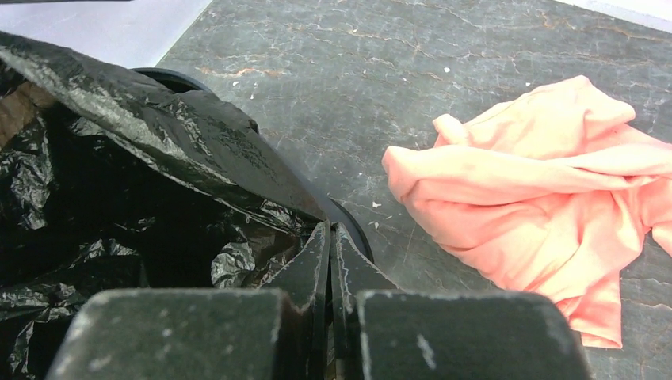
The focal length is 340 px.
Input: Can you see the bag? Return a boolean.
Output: true
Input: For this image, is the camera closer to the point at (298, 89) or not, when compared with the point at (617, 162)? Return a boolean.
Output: false
